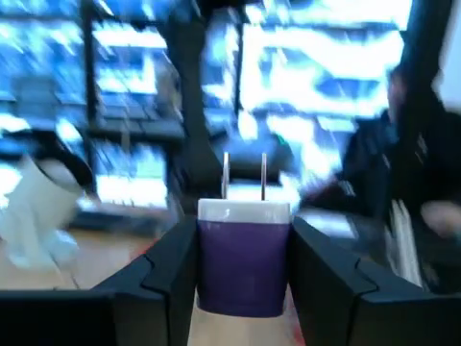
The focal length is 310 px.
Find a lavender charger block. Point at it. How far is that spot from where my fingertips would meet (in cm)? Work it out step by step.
Where the fingertips would meet: at (239, 230), depth: about 11.0 cm
Lavender charger block: at (244, 227), depth: about 9.1 cm
Ahead = object depth - fingertip depth = 9.1 - 11.0 = -1.9 cm
Right of the fingertips: about 0.0 cm
Down from the fingertips: about -0.4 cm
Total distance = sqrt(ahead^2 + right^2 + down^2) = sqrt((-1.9)^2 + 0.0^2 + (-0.4)^2) = 1.9 cm
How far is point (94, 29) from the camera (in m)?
1.055
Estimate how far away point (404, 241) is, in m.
0.509
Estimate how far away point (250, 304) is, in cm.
8.8
